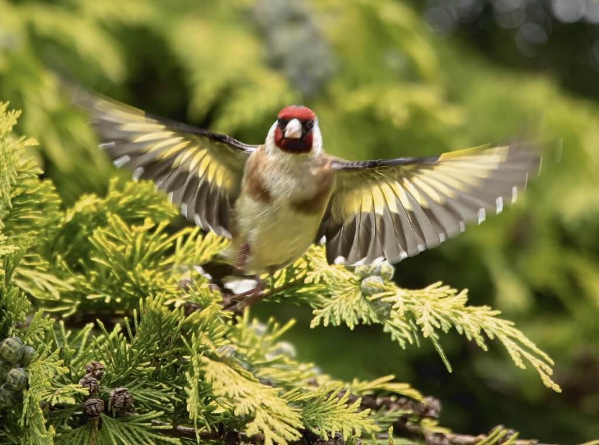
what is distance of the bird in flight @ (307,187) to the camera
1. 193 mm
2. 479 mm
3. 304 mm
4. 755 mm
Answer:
2. 479 mm
